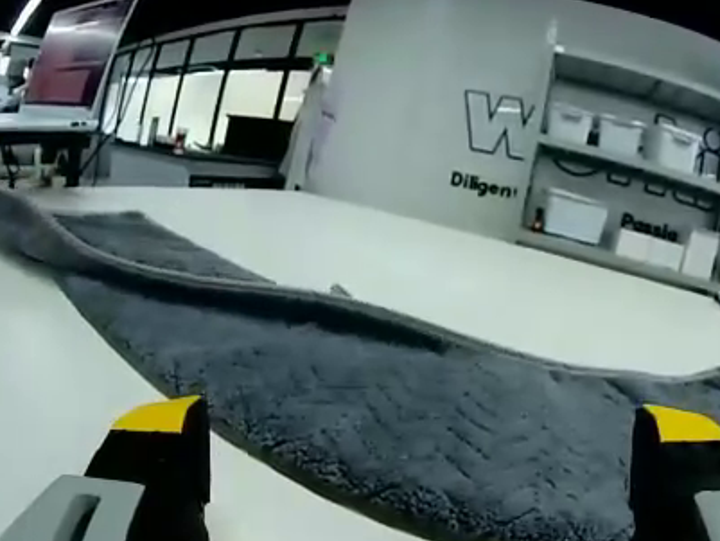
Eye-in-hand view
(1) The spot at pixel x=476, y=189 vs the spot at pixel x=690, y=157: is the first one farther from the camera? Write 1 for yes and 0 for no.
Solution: 1
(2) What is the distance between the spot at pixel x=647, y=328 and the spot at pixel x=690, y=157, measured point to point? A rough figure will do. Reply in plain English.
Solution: Approximately 191 centimetres.
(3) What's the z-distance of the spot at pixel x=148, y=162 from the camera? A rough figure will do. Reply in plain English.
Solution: 222 centimetres, roughly.
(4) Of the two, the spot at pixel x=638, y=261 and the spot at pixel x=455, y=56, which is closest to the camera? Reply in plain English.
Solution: That's the spot at pixel x=638, y=261.
